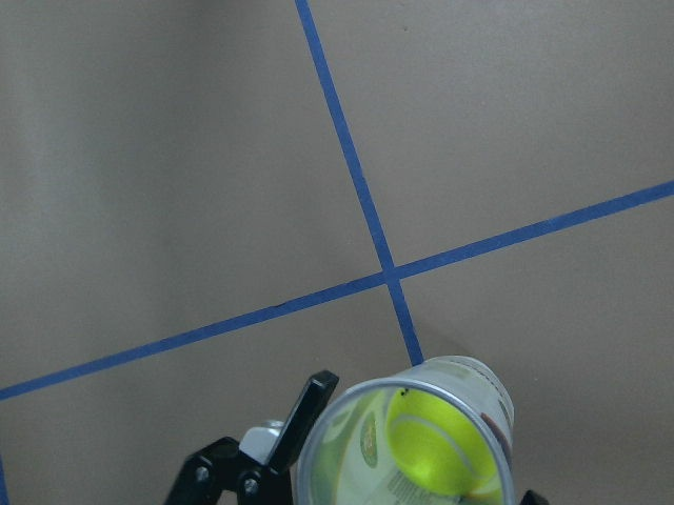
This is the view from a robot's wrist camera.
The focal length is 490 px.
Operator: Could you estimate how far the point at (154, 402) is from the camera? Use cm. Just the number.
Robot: 41.8
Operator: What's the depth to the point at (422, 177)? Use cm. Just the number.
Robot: 38.2
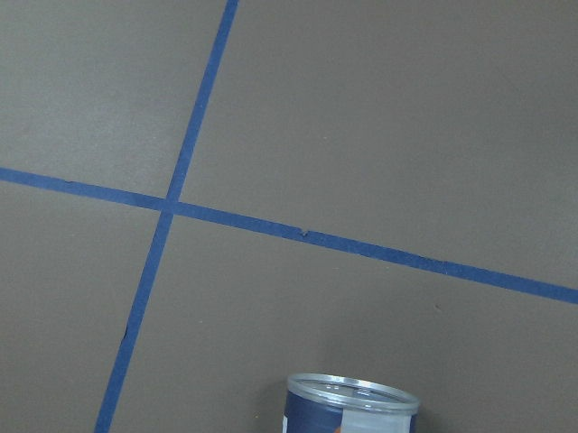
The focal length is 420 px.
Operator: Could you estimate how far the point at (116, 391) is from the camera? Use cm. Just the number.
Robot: 28.5
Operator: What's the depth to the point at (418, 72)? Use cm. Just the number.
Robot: 33.1
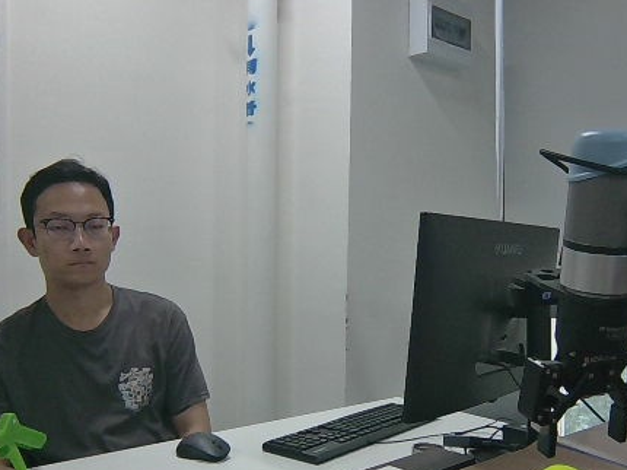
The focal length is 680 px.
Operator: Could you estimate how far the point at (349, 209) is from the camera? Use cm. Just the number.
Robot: 235.5
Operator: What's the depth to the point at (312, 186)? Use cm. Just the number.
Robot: 247.7
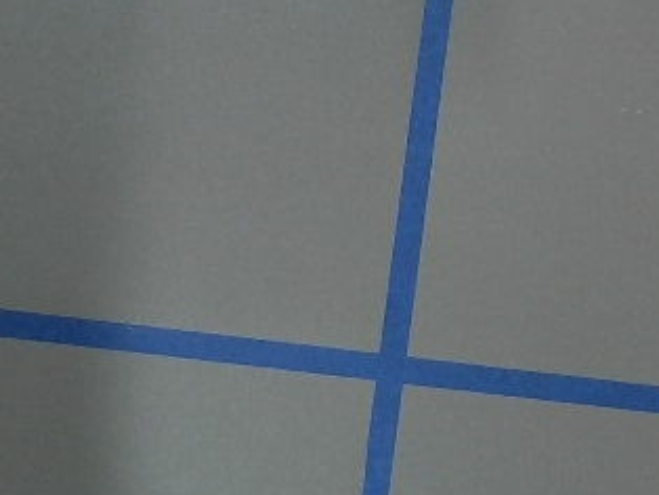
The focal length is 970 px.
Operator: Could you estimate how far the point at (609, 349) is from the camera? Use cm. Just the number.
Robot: 37.3
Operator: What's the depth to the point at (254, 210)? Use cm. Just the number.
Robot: 35.2
